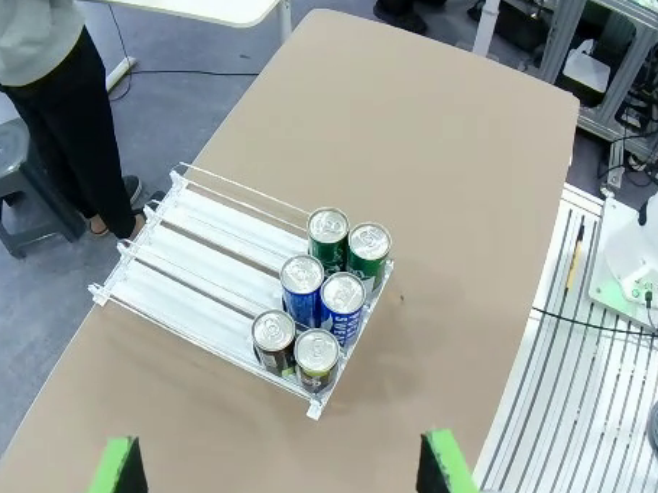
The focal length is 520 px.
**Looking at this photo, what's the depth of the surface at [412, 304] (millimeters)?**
The surface at [412, 304] sits about 740 mm away.

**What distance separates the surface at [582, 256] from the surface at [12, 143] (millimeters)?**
The distance is about 1703 mm.

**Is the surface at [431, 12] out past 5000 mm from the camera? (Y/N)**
N.

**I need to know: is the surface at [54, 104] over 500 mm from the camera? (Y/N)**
Y.

